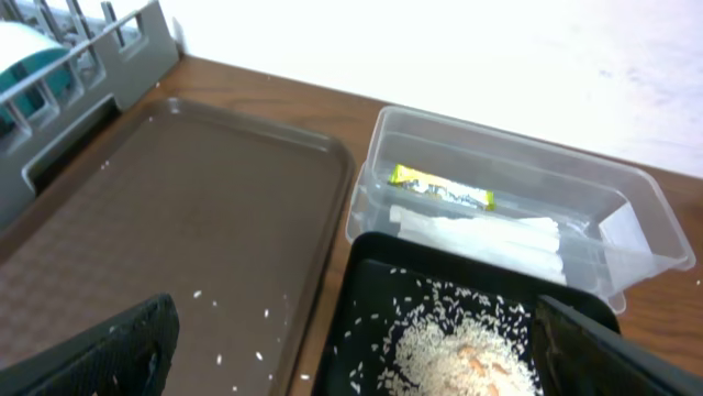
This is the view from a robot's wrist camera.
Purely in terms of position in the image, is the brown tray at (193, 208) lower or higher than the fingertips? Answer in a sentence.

The brown tray at (193, 208) is higher in the image.

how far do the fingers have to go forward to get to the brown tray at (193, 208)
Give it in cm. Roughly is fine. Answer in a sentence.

The forward offset of the brown tray at (193, 208) from the gripper's fingertips along the gripper's axis is 29 cm.

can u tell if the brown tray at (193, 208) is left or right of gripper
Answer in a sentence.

Relative to the gripper, the brown tray at (193, 208) is on the left.

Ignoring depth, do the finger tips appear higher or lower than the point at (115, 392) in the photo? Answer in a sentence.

The finger tips are higher in the photo.

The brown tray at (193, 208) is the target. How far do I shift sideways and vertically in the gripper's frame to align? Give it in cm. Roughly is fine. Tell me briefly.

Shift 18 cm left and 11 cm down.

